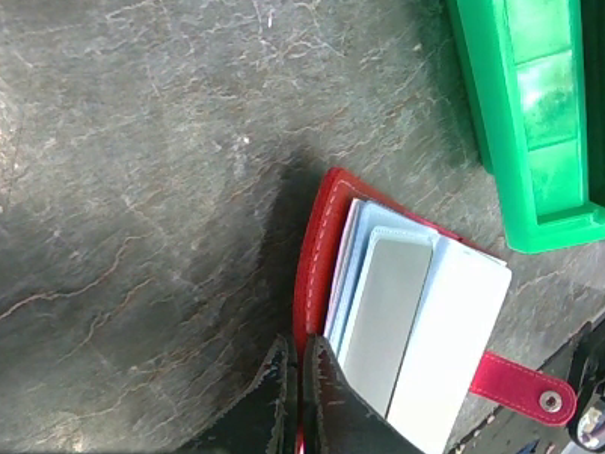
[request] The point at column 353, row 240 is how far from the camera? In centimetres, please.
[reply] 15.3 cm
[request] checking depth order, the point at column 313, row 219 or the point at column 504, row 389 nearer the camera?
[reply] the point at column 313, row 219
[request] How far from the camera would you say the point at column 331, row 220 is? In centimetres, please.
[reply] 14.9 cm
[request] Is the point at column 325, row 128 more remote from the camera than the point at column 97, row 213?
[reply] yes
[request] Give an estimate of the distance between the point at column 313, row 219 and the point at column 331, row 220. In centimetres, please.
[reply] 0.5 cm
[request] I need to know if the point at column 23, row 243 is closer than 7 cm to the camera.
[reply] no
